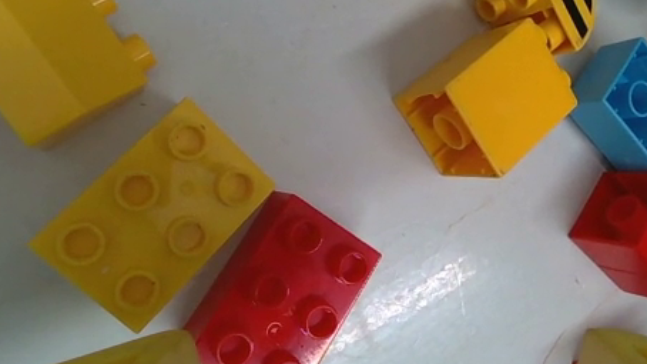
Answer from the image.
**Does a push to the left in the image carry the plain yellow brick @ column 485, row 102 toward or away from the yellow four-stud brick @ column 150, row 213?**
toward

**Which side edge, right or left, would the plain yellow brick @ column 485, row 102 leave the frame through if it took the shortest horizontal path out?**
right

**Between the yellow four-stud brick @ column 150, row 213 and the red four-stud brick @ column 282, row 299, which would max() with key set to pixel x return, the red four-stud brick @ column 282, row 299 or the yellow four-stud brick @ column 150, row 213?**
the red four-stud brick

